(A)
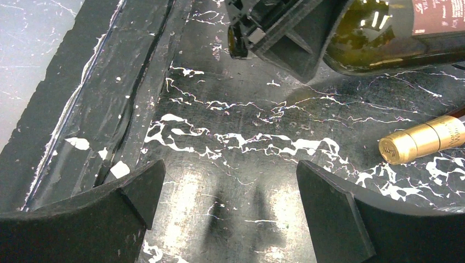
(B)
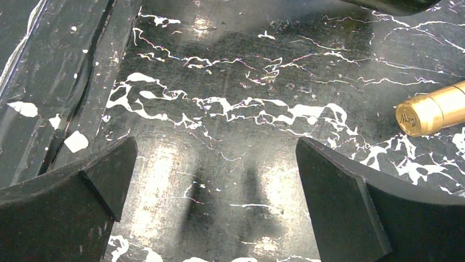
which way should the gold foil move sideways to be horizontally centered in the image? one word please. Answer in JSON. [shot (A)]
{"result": "left"}
